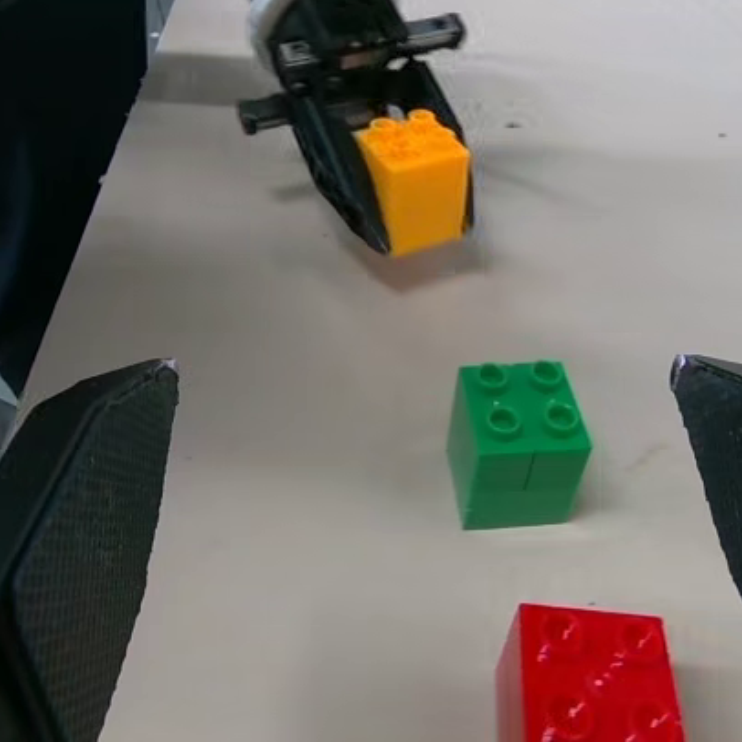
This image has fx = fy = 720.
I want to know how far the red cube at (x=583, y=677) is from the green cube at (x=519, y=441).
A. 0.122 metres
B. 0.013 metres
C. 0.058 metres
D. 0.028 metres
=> C. 0.058 metres
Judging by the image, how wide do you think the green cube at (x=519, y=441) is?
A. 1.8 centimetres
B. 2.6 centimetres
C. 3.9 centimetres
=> C. 3.9 centimetres
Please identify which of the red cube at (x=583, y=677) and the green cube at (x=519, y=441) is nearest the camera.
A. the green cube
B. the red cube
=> B. the red cube
